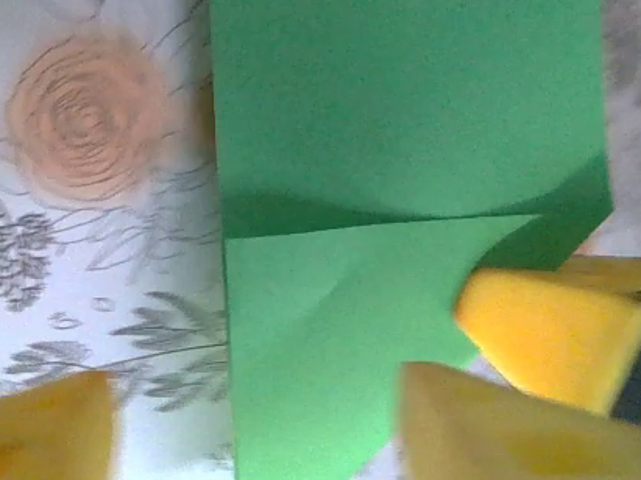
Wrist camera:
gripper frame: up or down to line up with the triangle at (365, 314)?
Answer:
down
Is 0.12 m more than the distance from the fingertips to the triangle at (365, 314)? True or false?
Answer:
true
